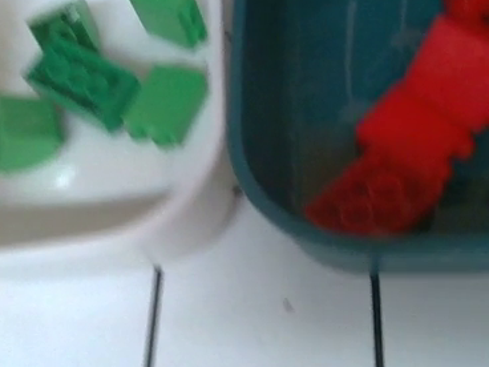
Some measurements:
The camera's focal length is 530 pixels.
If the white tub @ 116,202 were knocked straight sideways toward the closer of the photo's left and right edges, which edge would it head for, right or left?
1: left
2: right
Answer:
1
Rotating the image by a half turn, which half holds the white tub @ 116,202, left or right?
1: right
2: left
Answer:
1
